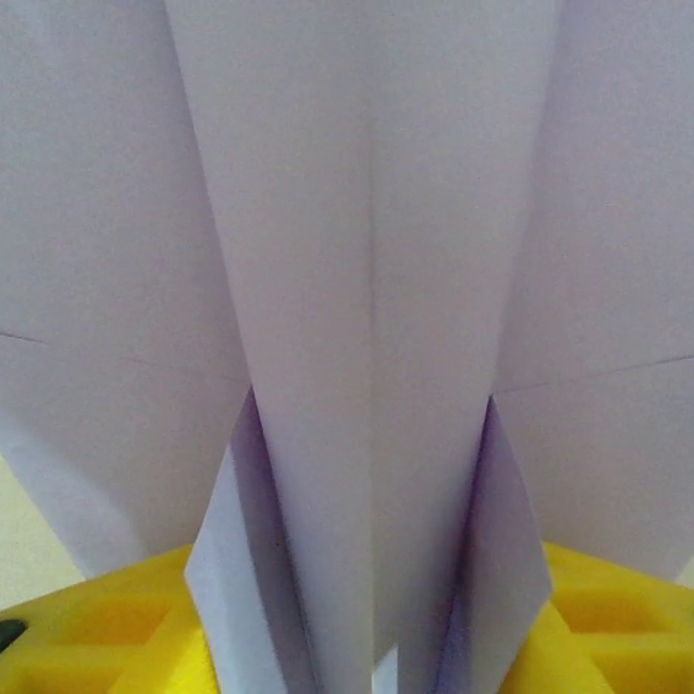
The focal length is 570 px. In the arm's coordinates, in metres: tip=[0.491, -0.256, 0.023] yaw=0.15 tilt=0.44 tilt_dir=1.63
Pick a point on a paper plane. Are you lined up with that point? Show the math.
Paper plane: at (369, 289)
Where the gripper would land: (364, 557)
Error right in the picture ≈ 0.000 m
Error up in the picture ≈ 0.042 m
Picture right, in the arm's axes = (cos(yaw), sin(yaw)) = (cos(0.15), sin(0.15)) = (0.989, 0.149)
Picture up, in the arm's axes = (-sin(yaw), cos(yaw)) = (-0.149, 0.989)
Move = error right × picture right + error up × picture up = 0.000 × (0.989, 0.149) + 0.042 × (-0.149, 0.989) = (-0.006, 0.042) m
New position = tip + move = (0.491, -0.256) + (-0.006, 0.042) = (0.485, -0.214) m
Distance to move = √((-0.006)² + 0.042²) = 0.042 m
Lined up (within 0.02 m)? 0.042 ≥ 0.02, so no
